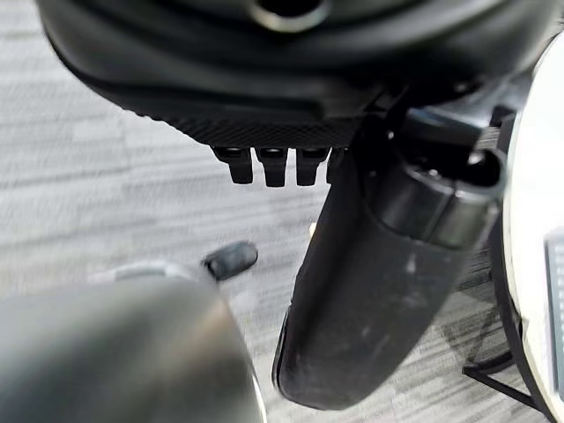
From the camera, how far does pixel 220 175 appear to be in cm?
59.8

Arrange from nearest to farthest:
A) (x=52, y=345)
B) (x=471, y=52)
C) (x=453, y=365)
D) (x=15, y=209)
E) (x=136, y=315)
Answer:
(x=471, y=52) → (x=52, y=345) → (x=136, y=315) → (x=15, y=209) → (x=453, y=365)

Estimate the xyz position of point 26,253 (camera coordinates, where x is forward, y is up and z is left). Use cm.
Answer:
(49.9, -5.8, 50.6)

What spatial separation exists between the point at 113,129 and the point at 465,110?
26.15 inches

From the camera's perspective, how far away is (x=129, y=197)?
0.549 meters

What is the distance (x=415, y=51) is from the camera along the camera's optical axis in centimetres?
4.4

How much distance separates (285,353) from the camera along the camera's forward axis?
0.085 meters

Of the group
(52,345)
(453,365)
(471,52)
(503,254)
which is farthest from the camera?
(453,365)

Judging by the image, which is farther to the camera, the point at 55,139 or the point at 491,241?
the point at 55,139

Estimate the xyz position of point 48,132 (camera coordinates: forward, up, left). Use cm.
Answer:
(52.0, 17.6, 48.5)

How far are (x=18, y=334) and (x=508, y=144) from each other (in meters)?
0.507

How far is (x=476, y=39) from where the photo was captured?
4.2 centimetres

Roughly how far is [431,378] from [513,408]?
0.345 metres

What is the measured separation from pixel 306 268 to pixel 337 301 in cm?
1.4

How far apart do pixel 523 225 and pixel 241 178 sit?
0.354 m

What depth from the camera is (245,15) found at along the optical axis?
4.2 cm

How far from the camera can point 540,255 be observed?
0.333 m

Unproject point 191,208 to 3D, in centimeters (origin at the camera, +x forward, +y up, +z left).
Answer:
(57.7, 3.0, 22.4)

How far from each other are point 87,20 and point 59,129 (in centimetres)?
66.3

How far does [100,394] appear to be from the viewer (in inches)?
5.64

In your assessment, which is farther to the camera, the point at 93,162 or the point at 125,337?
the point at 93,162

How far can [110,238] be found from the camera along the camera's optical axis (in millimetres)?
535
